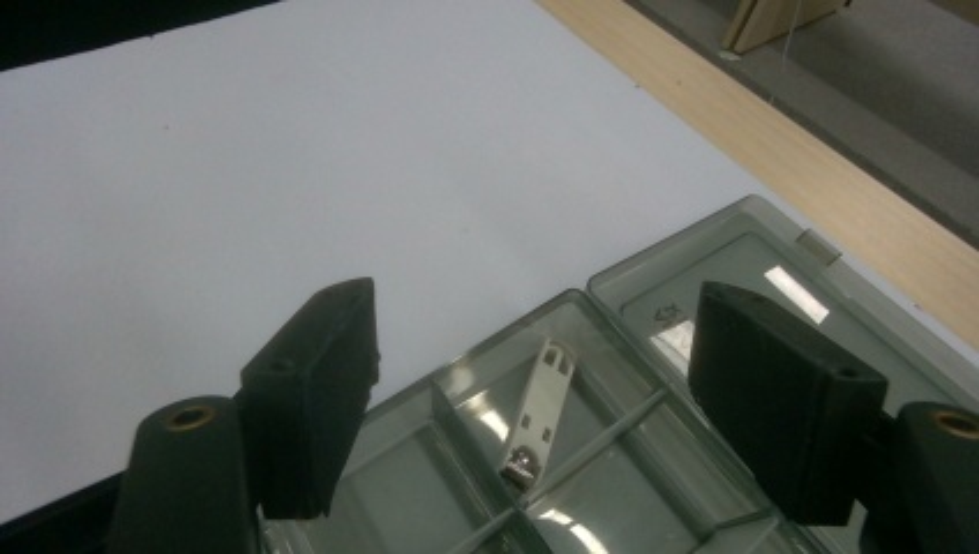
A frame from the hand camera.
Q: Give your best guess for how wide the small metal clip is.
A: 1.3 centimetres
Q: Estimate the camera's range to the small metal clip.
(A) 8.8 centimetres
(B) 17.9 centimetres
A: (B)
